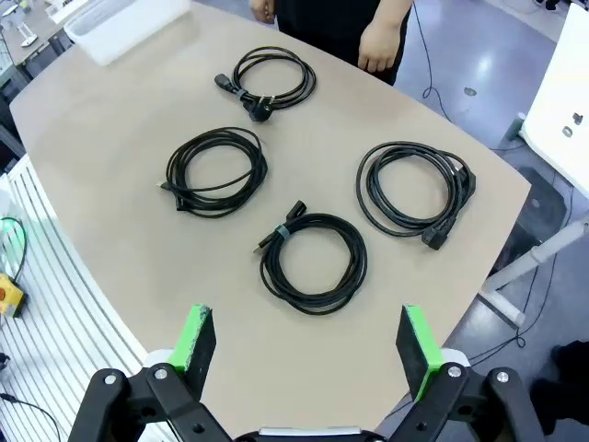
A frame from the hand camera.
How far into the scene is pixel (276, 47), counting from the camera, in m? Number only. 0.60
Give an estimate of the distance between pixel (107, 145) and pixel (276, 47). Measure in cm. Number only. 39
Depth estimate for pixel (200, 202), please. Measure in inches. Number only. 19
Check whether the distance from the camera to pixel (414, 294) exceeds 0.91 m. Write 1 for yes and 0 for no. 0
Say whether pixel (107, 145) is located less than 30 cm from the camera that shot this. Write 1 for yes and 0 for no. 0
